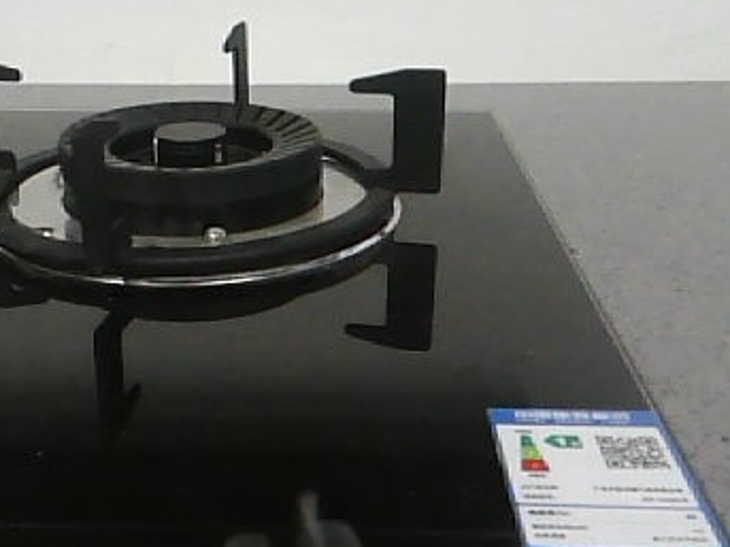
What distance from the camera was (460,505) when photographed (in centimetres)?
25.2

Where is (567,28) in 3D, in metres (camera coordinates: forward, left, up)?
(0.702, -0.129, 0.157)

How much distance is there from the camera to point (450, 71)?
2.335 feet

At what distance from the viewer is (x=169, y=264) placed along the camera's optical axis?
0.363m

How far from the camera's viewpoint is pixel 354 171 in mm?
465

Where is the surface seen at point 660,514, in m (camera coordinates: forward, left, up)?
(0.251, -0.069, -0.056)

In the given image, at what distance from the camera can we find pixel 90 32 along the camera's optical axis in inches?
27.15

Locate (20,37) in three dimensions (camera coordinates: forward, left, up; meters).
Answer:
(0.689, 0.229, 0.157)

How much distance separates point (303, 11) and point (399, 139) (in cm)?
29.7

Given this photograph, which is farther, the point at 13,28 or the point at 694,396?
the point at 13,28

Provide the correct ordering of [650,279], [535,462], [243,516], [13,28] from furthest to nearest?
1. [13,28]
2. [650,279]
3. [535,462]
4. [243,516]

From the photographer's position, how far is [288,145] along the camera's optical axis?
42.7 centimetres

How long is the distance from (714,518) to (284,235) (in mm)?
186

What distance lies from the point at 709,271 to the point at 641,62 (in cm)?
33.7

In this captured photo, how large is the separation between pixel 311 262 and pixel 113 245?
7.2 cm

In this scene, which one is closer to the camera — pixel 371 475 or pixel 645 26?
pixel 371 475

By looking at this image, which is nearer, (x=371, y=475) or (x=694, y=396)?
(x=371, y=475)

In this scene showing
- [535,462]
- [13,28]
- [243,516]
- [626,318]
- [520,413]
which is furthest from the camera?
[13,28]

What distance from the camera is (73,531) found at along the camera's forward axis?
0.237m

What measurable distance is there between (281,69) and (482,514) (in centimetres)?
50.2

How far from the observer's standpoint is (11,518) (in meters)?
0.241

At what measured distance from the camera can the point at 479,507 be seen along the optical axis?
0.251 m

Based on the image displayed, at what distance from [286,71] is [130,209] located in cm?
33.7
